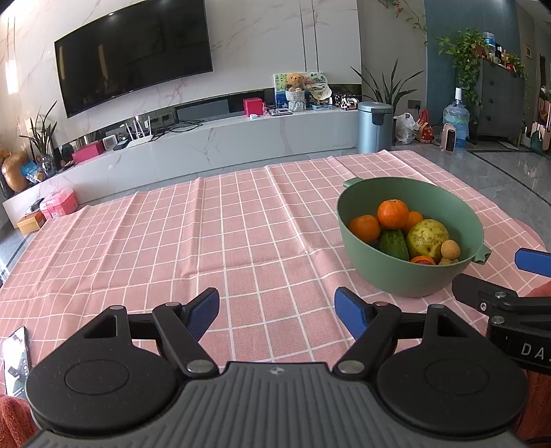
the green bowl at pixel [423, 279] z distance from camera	0.2 metres.
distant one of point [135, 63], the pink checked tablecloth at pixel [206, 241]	Point [135, 63].
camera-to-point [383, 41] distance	1.6 metres.
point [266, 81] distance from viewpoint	1.7 metres.
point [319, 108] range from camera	1.7 metres.
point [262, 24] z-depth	1.4 metres.
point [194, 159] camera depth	1.7 metres.
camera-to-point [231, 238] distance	0.4 metres.
